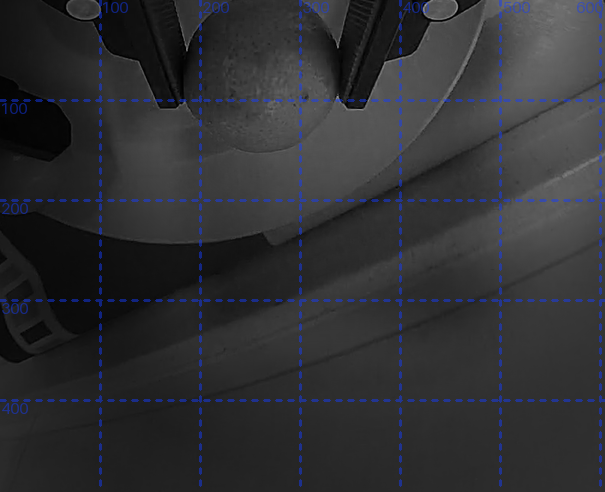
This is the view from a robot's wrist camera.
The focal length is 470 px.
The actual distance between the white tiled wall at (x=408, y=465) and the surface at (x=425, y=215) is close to eight centimetres.
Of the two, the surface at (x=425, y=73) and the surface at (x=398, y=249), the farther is the surface at (x=398, y=249).
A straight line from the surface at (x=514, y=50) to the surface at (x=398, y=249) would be eight centimetres long.
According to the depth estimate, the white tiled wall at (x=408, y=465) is twelve centimetres from the camera.
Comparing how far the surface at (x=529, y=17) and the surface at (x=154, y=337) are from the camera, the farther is the surface at (x=154, y=337).
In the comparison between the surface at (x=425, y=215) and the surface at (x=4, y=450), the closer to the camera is the surface at (x=425, y=215).
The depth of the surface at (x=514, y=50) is fourteen centimetres.
